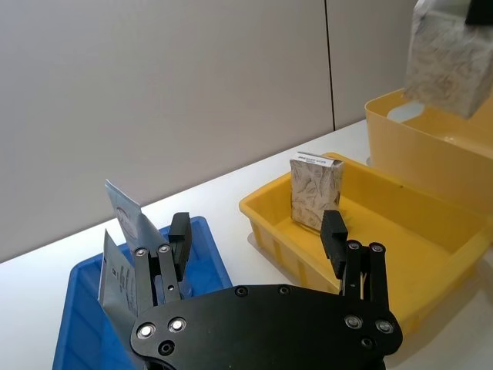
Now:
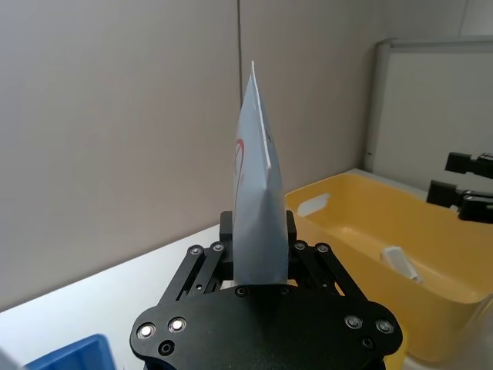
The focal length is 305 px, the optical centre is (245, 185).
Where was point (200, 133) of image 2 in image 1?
[281, 48]
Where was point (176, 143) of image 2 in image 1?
[258, 61]
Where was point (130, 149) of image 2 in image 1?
[216, 70]
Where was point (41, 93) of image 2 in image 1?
[138, 24]
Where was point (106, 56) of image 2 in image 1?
out of view
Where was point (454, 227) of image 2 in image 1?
out of view
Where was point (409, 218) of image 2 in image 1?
out of view
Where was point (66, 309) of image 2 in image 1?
[179, 210]
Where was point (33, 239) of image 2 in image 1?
[149, 154]
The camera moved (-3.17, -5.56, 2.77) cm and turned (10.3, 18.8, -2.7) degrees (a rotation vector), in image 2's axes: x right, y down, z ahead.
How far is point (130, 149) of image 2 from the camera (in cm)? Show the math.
Match in image 1: (216, 70)
Lens distortion: small
Without the rotation = (216, 70) rotated by (-10.3, -18.8, 2.7) degrees = (117, 119)
Parallax in y = 119 - 149 = -30 px
Pixels from centre = 119 - 185 = -66 px
Depth = (focal length × move down - pixels from centre × move ahead) / parallax = (305 × (-5.56) - (-66) × 2.77) / (-30) = (-1695.8 - (-182.82)) / (-30) = -1512.98 / (-30) = 50.4 cm
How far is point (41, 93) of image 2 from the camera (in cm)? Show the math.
Match in image 1: (138, 24)
Lens distortion: small
Without the rotation = (138, 24) rotated by (-10.3, -18.8, 2.7) degrees = (30, 59)
Parallax in y = 59 - 93 = -34 px
Pixels from centre = 59 - 185 = -126 px
Depth = (focal length × move down - pixels from centre × move ahead) / parallax = (305 × (-5.56) - (-126) × 2.77) / (-34) = (-1695.8 - (-349.02)) / (-34) = -1346.78 / (-34) = 39.6 cm
